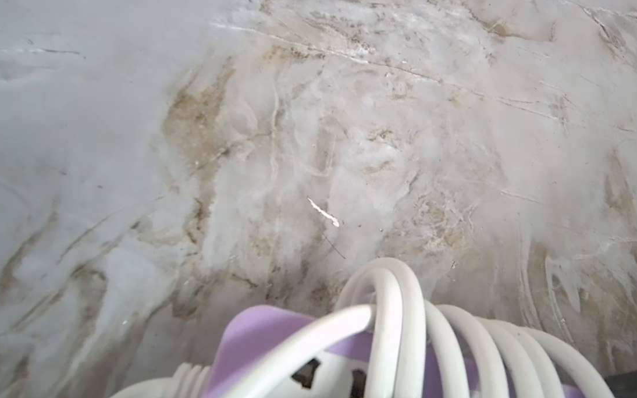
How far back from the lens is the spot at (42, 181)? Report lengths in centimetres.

around 15.7 cm

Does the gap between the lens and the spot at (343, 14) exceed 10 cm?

yes

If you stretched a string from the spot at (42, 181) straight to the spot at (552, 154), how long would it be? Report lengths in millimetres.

around 252 mm

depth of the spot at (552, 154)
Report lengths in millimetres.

around 225 mm

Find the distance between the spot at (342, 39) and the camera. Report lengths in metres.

around 0.228 m

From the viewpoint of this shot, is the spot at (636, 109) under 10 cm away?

no

